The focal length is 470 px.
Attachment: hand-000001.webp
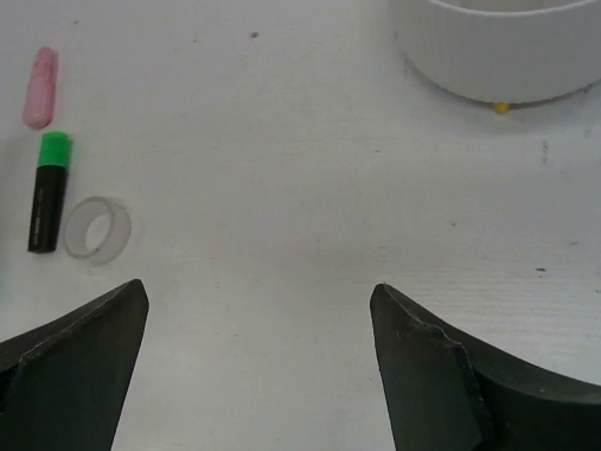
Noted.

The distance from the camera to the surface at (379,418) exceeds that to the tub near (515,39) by 4.3 cm.
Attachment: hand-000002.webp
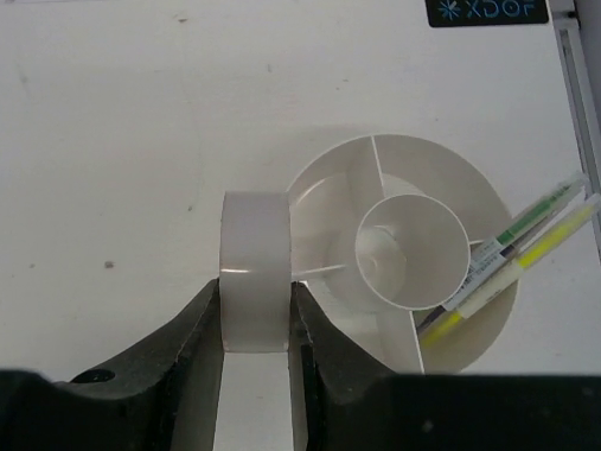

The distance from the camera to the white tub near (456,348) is 29.1 cm.
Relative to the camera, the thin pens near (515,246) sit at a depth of 26.7 cm.
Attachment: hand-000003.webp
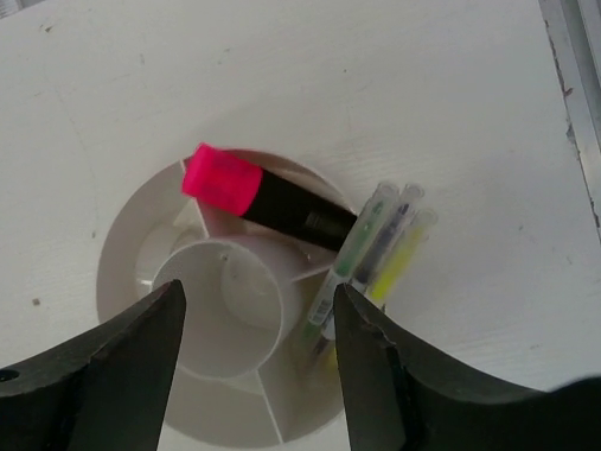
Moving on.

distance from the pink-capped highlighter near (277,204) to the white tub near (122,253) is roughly 8.7 cm
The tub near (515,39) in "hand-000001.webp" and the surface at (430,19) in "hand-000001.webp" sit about 4.0 cm from each other.
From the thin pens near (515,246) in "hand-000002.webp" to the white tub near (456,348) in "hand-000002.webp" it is 7.3 cm.
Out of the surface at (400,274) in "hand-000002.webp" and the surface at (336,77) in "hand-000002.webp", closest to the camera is the surface at (400,274) in "hand-000002.webp".
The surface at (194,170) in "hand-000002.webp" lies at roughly 35.8 cm from the camera.
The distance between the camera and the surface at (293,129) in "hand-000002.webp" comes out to 37.4 cm.
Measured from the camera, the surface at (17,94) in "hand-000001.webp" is 45.0 cm away.
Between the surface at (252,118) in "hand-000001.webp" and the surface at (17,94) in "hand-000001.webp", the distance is 27.2 cm.
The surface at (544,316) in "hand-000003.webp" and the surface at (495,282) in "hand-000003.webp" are 3.5 cm apart.
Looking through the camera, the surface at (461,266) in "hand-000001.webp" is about 26.8 cm away.
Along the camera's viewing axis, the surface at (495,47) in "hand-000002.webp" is 41.2 cm out.
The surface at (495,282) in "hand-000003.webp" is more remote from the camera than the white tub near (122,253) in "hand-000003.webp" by 5.1 cm.
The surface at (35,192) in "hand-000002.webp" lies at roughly 34.0 cm from the camera.
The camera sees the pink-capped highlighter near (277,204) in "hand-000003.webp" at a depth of 23.6 cm.
